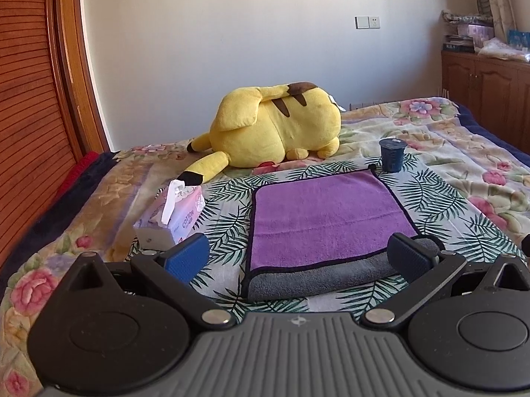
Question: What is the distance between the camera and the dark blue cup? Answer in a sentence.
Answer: From the viewpoint of this photo, the dark blue cup is 23.6 in away.

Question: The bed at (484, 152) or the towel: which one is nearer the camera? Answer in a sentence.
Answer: For the bed versus the towel, closer to the camera is the towel.

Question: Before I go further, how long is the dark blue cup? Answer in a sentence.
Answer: Physically, the dark blue cup is about 3.2 in in length.

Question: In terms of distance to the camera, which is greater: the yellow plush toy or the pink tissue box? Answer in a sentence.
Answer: Of the yellow plush toy and the pink tissue box, the one farther from the camera is the yellow plush toy.

